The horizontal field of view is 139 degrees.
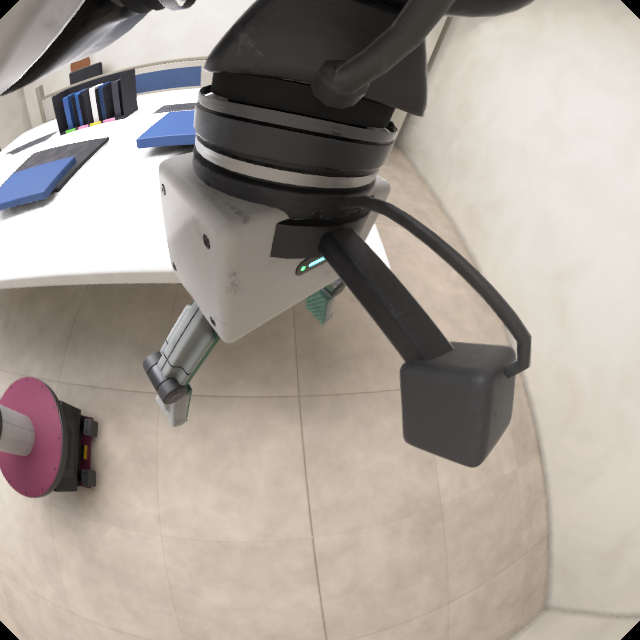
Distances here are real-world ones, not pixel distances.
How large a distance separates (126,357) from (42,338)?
2.070ft

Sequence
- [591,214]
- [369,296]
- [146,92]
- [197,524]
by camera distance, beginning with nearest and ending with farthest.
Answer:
[369,296], [197,524], [591,214], [146,92]

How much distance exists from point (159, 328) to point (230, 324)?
4.023ft

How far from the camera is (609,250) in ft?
2.490

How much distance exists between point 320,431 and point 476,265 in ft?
5.858

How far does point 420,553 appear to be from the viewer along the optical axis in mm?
784

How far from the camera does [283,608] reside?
1.901ft

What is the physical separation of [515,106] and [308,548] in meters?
2.953

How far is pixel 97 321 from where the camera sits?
3.295 ft

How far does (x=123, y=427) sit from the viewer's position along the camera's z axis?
820mm

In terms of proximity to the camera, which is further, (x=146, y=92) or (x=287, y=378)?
(x=146, y=92)

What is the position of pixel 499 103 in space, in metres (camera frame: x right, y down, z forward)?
(1.453, -1.753, 1.267)

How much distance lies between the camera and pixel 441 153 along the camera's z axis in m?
2.139

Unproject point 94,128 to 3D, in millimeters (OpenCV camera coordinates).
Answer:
(-1136, -965, 725)

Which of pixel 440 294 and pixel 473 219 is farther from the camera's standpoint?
pixel 473 219

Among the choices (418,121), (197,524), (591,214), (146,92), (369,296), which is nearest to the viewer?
(369,296)

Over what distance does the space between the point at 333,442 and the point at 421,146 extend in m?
3.110

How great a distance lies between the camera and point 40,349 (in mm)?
827

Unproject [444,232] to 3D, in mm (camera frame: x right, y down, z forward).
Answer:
(1062, -746, 2001)

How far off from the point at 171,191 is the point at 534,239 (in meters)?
1.975

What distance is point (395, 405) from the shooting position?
1.141 meters

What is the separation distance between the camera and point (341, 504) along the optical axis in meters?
0.872

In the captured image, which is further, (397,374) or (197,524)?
(397,374)
